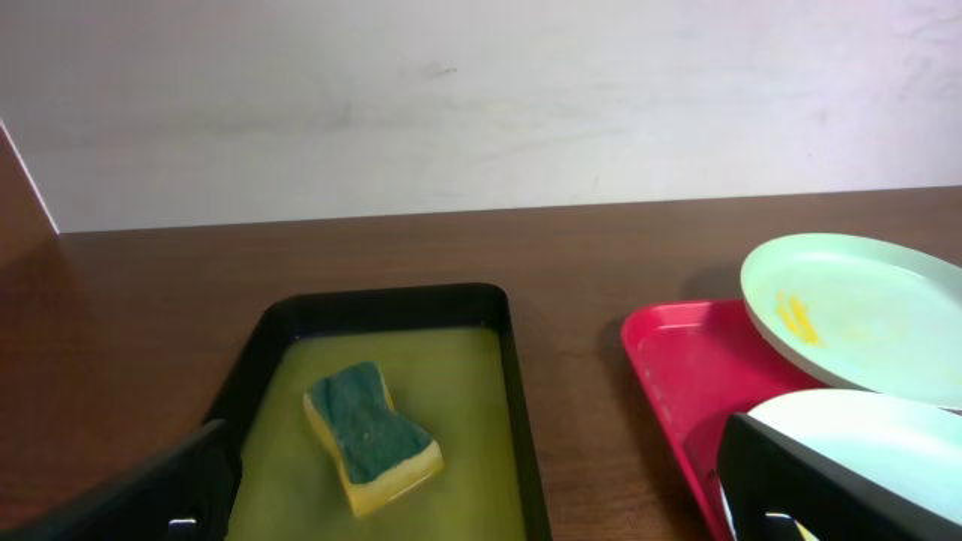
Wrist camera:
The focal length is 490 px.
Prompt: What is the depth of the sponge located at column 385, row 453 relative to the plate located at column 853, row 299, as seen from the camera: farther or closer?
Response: Closer.

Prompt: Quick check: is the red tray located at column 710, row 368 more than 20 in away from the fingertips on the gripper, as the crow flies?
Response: No.

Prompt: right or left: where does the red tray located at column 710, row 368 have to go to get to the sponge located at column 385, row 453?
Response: Left.

